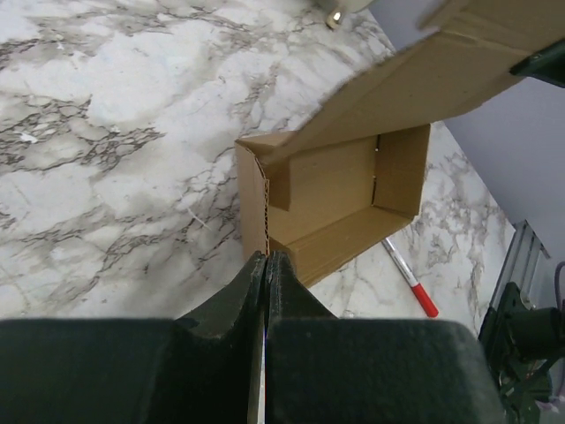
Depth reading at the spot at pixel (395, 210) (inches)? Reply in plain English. Along the camera's viewing axis, the spot at pixel (395, 210) is 13.3 in out.
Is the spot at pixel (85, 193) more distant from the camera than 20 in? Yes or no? No.
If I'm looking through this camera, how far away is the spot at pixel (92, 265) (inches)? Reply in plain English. Measured from the camera, the spot at pixel (92, 265) is 8.4 in away.
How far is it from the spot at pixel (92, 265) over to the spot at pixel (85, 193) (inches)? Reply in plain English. Going straight from the spot at pixel (92, 265) to the spot at pixel (85, 193) covers 2.0 in.
